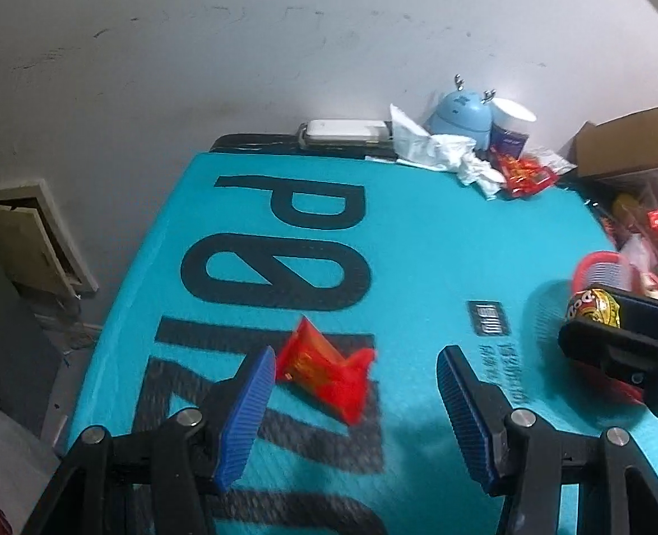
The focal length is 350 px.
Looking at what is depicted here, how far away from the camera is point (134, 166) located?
1.756 feet

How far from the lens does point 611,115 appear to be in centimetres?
43.2

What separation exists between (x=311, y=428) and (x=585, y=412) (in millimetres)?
237

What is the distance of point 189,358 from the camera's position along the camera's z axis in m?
0.238

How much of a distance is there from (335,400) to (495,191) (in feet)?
1.106

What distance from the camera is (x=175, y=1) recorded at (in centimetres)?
33.8

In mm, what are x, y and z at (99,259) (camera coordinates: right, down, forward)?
(-567, -17, 712)

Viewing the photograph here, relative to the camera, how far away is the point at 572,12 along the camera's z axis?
12.45 inches

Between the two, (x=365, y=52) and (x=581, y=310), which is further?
(x=365, y=52)

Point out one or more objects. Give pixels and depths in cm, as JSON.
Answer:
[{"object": "crumpled red snack packet", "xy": [328, 370], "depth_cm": 21.2}]

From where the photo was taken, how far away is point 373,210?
0.372 metres

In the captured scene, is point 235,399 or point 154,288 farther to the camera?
point 154,288

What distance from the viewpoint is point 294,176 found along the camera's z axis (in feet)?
1.316

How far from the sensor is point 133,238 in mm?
664

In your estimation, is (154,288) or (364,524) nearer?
(364,524)

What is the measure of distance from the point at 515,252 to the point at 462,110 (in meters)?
0.209

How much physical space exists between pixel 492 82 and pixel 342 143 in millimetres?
257

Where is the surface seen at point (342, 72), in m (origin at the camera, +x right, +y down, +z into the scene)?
(0.015, -0.277, 0.434)
